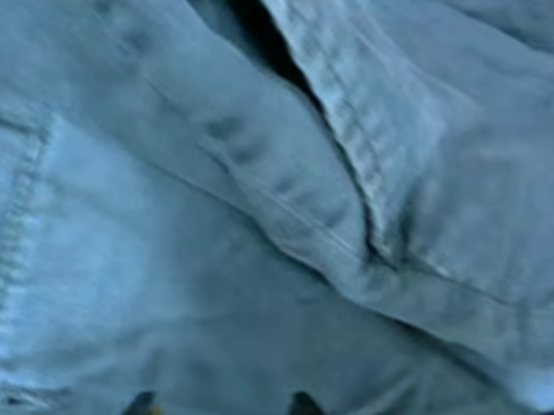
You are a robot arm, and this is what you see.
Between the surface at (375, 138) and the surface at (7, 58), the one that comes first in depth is the surface at (7, 58).
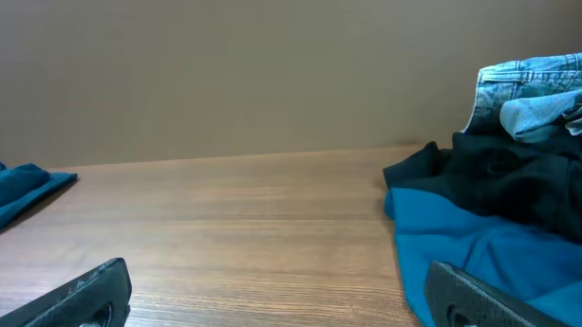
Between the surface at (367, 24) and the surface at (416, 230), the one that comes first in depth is the surface at (416, 230).
